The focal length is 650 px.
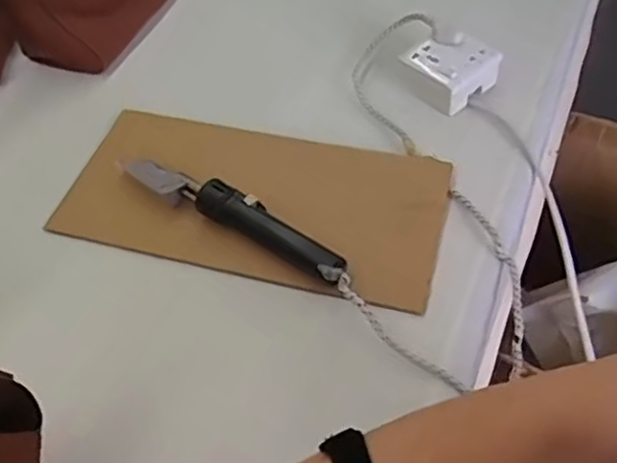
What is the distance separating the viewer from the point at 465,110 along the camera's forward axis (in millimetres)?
765

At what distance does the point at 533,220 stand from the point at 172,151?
0.416m

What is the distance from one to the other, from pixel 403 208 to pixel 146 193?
0.266 m

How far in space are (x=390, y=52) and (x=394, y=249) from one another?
0.824 ft

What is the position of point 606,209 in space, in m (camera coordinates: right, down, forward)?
(0.465, -0.035, 1.016)

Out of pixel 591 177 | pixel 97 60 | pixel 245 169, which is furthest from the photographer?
pixel 591 177

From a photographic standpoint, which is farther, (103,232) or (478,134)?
(478,134)

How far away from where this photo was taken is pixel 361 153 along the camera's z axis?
708 mm

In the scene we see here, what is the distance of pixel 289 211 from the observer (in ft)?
2.333

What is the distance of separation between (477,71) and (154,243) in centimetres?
42.4

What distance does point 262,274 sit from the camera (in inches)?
24.78

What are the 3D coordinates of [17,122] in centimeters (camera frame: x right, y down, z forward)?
(-38.8, -14.5, 87.1)

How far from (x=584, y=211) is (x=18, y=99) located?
33.54 inches

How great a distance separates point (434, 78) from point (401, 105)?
1.91 inches

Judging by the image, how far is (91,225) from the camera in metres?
0.670

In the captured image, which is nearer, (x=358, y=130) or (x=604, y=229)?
(x=358, y=130)

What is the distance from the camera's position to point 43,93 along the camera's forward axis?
85.9 centimetres

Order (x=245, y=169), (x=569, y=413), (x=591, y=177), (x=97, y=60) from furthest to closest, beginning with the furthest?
(x=591, y=177) → (x=97, y=60) → (x=245, y=169) → (x=569, y=413)

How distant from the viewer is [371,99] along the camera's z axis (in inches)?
30.62

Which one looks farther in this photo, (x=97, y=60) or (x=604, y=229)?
(x=604, y=229)

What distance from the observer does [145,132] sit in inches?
30.62

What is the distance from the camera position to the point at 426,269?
68.8 cm

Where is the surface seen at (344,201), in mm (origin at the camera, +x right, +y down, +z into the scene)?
(38, -32, 688)
